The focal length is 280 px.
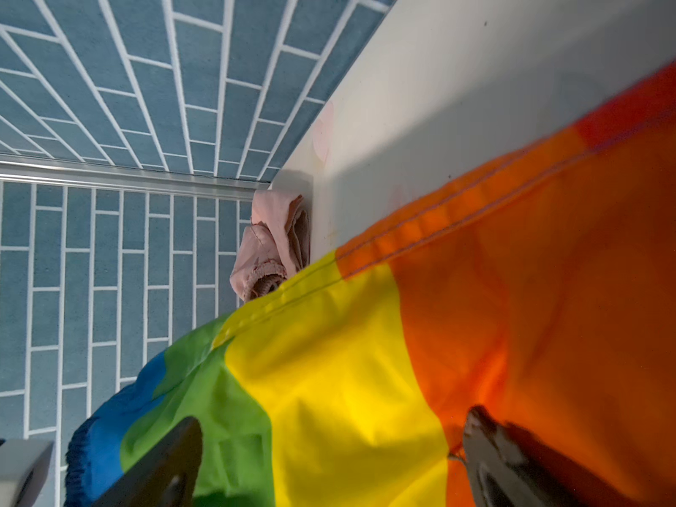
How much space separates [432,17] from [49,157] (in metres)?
0.581

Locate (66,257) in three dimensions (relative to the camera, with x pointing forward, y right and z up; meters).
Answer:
(0.467, -0.466, -0.007)

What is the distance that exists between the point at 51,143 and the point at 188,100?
0.256 m

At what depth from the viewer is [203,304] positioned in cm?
54.1

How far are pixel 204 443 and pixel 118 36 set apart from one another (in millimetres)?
295

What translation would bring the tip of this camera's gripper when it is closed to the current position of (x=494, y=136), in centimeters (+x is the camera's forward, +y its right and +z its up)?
(1.7, 6.3, 9.4)

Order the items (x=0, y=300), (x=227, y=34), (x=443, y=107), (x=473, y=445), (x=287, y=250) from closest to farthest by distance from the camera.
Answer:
(x=473, y=445) < (x=443, y=107) < (x=227, y=34) < (x=287, y=250) < (x=0, y=300)

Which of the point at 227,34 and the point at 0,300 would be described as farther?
the point at 0,300

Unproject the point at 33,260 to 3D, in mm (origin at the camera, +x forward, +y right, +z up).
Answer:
(452, -509, -11)

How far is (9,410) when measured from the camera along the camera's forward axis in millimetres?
434

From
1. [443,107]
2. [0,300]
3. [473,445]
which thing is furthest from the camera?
[0,300]

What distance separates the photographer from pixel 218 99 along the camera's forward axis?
12.38 inches

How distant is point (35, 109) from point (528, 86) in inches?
18.79

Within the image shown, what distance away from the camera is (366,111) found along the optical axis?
0.205 metres

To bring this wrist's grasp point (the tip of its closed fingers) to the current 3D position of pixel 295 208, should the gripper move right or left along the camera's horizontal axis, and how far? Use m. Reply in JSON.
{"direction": "left", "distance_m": 0.041}

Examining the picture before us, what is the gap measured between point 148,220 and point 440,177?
546 millimetres

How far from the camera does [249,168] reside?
0.503 m

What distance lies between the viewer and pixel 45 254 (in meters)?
0.458

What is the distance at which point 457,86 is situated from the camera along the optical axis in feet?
0.415

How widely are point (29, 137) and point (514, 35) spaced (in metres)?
0.563

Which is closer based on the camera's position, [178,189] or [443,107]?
[443,107]

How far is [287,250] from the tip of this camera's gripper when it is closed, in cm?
22.6

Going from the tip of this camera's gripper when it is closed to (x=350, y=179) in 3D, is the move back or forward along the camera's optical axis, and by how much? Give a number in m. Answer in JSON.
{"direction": "forward", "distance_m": 0.131}

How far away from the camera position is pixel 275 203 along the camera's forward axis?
1.118 feet

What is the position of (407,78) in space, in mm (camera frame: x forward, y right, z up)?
(159, 37, 88)

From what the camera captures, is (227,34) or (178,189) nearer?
(227,34)

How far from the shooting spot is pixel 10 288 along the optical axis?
44.2 cm
